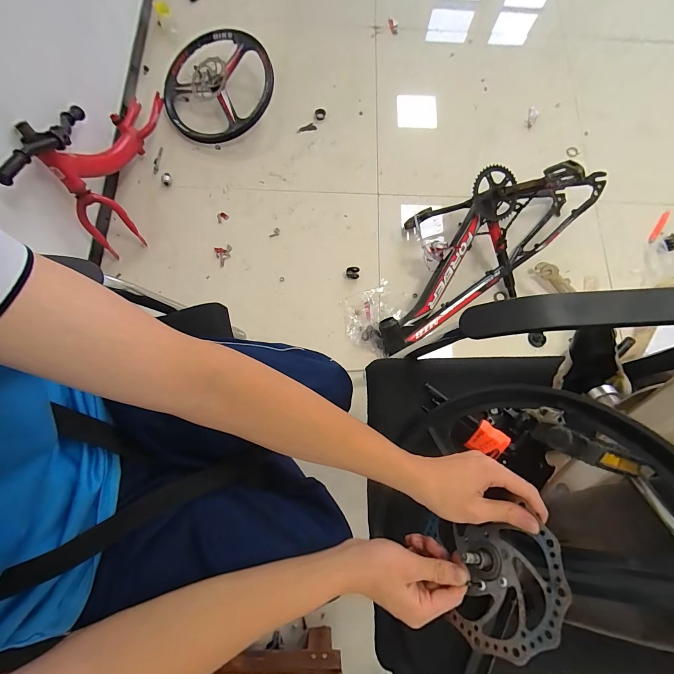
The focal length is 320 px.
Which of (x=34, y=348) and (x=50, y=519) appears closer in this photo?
(x=34, y=348)

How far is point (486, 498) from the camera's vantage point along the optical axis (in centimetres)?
33.6

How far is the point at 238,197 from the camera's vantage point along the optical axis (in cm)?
115.6

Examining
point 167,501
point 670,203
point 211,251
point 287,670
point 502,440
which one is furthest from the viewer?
point 670,203

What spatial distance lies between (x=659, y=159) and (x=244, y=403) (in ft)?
5.967

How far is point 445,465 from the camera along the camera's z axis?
345 millimetres

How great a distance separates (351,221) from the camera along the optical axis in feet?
3.824

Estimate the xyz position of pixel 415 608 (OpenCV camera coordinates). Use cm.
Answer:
(7.7, 26.7, 31.4)

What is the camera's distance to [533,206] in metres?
1.193

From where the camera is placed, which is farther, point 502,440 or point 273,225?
point 273,225

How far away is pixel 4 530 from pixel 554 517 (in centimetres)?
58.5

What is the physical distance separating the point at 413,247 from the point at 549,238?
43.3 centimetres

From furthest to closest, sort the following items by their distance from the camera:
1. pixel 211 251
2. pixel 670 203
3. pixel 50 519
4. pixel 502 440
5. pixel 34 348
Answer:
pixel 670 203 > pixel 211 251 > pixel 502 440 > pixel 50 519 > pixel 34 348

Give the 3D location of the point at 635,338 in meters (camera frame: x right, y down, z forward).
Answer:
(0.958, 0.005, 1.025)

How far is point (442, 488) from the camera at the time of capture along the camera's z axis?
33.3cm

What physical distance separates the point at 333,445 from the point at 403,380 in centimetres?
32.5

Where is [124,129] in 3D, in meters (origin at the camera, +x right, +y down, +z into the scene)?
(-0.687, -0.671, 1.032)

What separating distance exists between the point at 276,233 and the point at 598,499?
1.062m

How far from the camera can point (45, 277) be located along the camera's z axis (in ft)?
0.678

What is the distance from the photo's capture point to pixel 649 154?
125.5cm

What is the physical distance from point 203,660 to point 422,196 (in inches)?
51.10

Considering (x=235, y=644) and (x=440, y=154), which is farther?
(x=440, y=154)

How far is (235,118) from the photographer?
1.209 m
